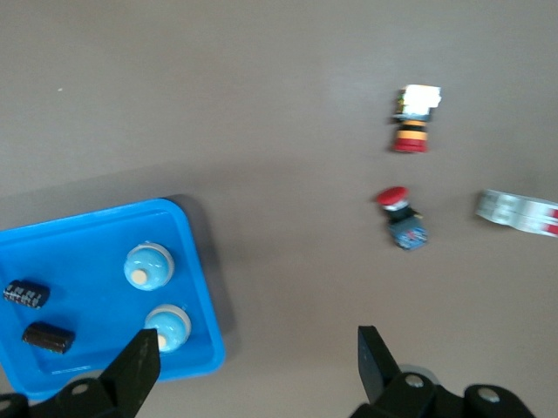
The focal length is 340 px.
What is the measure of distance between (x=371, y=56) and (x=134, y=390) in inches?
16.24

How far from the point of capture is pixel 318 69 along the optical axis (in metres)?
0.410

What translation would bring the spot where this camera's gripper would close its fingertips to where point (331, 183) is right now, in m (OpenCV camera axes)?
(0.077, -0.095, 0.279)

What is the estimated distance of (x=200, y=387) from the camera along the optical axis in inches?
20.78

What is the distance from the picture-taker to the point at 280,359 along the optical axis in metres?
0.509

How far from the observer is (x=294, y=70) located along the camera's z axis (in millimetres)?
411

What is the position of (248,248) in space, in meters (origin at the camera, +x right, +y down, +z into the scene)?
(-0.044, 0.053, 0.469)

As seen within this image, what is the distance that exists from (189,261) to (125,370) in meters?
0.333

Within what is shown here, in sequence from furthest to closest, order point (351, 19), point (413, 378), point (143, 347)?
point (351, 19) → point (143, 347) → point (413, 378)

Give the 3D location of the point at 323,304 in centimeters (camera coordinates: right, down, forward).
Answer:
(6.2, 13.5, 48.4)

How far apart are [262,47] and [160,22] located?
0.416 ft

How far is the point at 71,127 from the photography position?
0.438 meters

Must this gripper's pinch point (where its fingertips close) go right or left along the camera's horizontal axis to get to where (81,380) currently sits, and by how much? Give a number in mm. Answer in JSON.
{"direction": "left", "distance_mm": 53}

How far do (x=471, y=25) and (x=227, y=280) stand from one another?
447mm

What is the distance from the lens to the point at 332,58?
1.335ft

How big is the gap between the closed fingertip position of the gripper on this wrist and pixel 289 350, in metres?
0.374

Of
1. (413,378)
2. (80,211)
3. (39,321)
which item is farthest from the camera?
(39,321)

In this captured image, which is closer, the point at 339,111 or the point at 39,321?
the point at 339,111

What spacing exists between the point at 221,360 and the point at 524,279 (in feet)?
1.436

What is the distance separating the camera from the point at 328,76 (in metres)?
0.412

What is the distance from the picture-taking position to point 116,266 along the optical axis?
18.89 inches

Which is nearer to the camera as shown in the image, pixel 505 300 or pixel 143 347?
pixel 143 347

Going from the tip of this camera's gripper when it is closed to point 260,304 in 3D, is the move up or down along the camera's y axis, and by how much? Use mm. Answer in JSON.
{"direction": "down", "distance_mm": 76}

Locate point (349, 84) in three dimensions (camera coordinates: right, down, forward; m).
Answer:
(0.084, -0.155, 0.413)

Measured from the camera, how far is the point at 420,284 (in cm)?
47.2

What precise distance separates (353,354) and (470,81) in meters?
0.405
